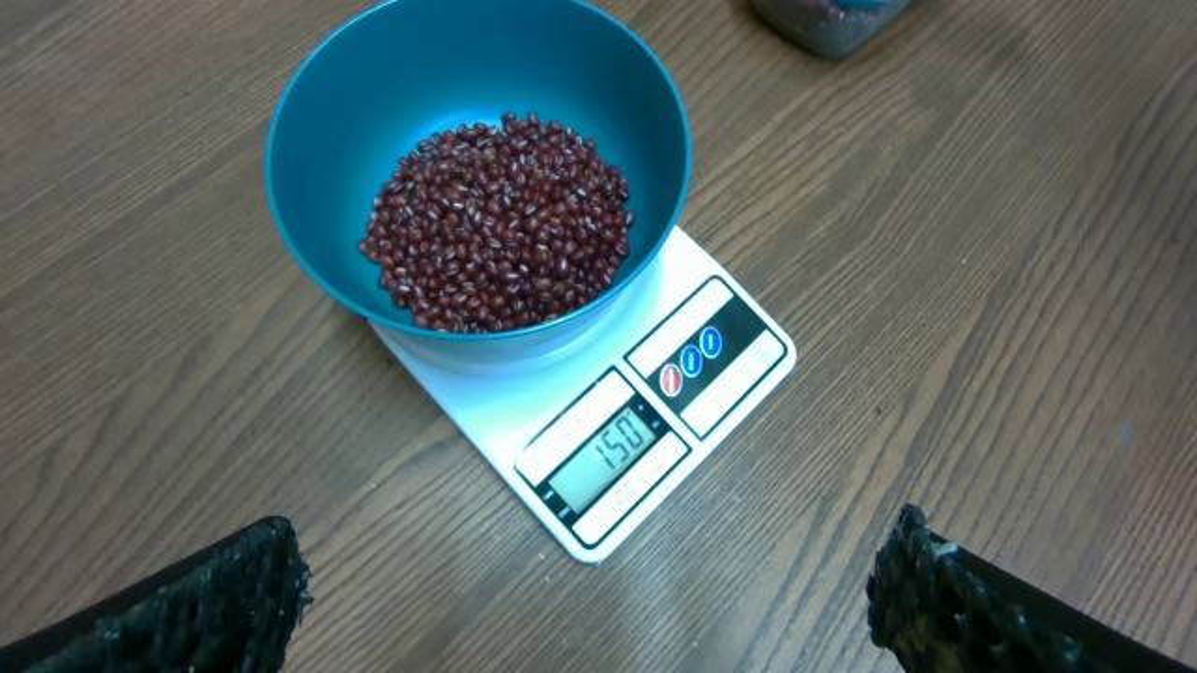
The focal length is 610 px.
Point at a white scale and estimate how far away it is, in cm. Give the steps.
Position in the image: (595, 412)
Endpoints: (481, 449), (703, 251)
Size in the image = √((703 − 481)² + (449 − 251)²) = 297 px
Real size ≈ 15.1 cm
Depth = focal length × real size ÷ size in the image = 610 × 15.1 ÷ 297 = 31.0 cm
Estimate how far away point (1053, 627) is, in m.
0.06
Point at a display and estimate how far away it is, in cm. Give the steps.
Position in the image: (618, 445)
Endpoints: (562, 498), (643, 421)
Size in the image = √((643 − 562)² + (498 − 421)²) = 112 px
Real size ≈ 5.3 cm
Depth = focal length × real size ÷ size in the image = 610 × 5.3 ÷ 112 = 28.9 cm
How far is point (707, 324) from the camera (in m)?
0.31
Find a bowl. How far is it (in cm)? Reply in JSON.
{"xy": [434, 64], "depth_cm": 28.9}
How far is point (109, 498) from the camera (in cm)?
28.6
